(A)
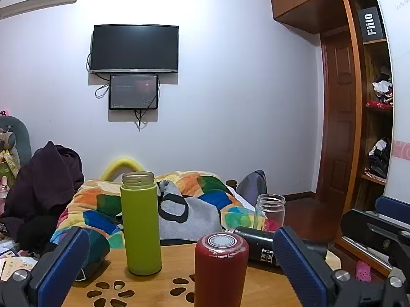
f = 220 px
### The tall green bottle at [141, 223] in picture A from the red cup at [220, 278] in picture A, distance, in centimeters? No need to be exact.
They're about 17 cm apart.

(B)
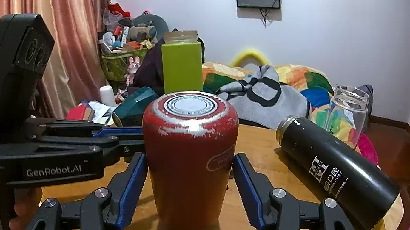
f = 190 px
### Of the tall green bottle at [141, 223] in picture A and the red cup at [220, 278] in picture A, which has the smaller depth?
The red cup.

